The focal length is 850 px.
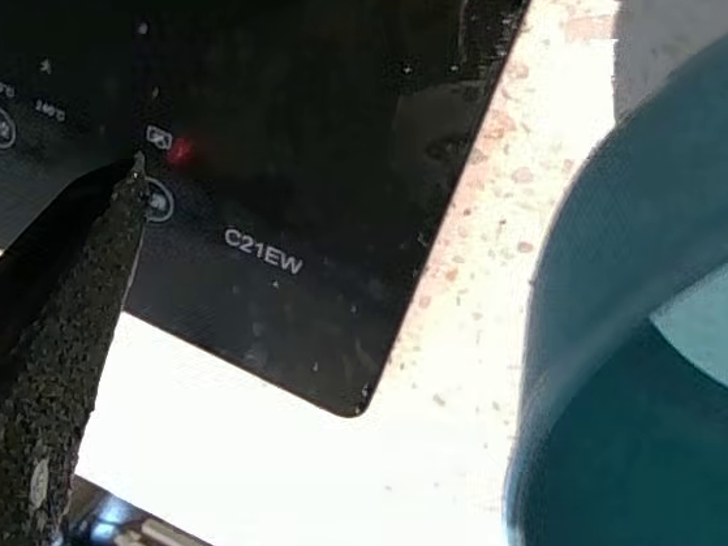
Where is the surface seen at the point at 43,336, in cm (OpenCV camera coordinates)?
(-3.2, 0.6, 8.6)

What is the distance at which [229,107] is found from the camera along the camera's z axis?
17.6 cm

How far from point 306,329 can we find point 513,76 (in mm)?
80

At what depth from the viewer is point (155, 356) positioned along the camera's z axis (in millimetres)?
233

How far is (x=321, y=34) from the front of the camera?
0.521 ft

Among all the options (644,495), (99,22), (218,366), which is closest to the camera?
(644,495)

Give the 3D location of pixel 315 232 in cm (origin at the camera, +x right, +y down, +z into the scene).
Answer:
(-1.0, -0.9, 18.6)

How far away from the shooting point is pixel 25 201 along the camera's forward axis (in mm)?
215

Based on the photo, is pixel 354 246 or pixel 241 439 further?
pixel 241 439

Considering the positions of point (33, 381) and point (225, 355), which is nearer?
point (33, 381)

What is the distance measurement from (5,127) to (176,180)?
0.154ft

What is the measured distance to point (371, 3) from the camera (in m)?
0.152

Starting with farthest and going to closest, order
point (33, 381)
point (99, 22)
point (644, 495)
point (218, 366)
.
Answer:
point (218, 366)
point (99, 22)
point (644, 495)
point (33, 381)

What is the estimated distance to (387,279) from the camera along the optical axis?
18.4cm

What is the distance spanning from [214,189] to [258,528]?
4.57 inches

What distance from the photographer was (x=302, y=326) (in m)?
0.202

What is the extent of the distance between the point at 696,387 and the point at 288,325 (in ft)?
0.307

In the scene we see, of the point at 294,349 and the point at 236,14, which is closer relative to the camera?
the point at 236,14

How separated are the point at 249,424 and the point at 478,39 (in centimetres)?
12.7

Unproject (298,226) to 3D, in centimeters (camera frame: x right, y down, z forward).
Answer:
(-1.4, -1.0, 18.7)

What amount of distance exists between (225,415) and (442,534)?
6.7 centimetres

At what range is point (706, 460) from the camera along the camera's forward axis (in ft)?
0.478

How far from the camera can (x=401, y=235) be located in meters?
0.177
